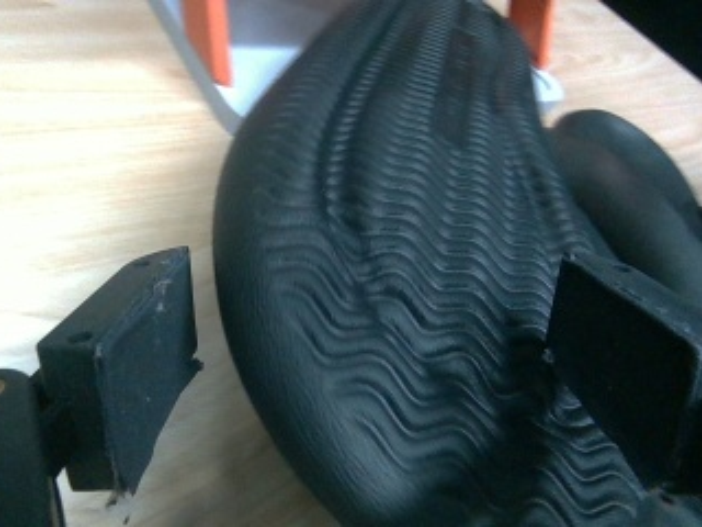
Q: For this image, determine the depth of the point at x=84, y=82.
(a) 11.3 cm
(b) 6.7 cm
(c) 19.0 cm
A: (c)
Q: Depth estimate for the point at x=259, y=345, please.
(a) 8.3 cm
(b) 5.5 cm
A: (a)
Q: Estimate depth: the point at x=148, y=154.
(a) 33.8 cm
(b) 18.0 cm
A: (b)
